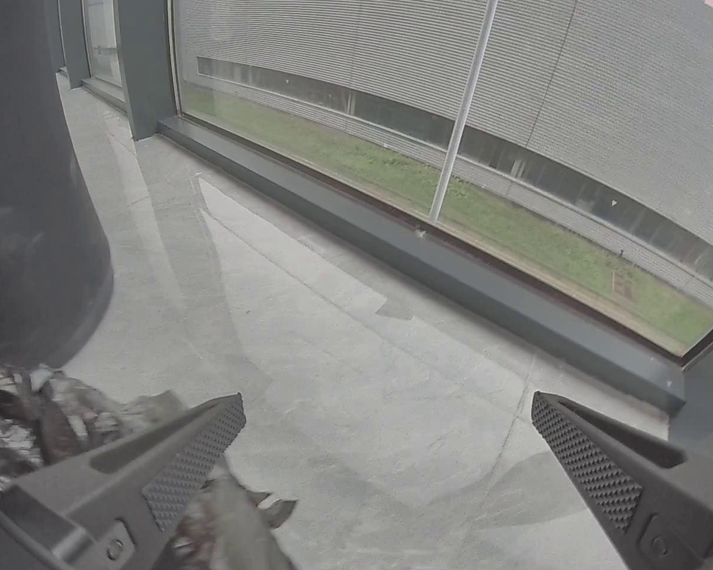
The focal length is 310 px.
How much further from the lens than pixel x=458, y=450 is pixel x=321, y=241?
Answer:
About 8.4 inches.
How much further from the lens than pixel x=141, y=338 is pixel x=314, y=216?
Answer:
About 7.3 inches.
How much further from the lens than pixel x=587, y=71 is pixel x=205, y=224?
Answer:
About 11.4 inches.
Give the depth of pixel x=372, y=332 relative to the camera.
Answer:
16.3 inches.
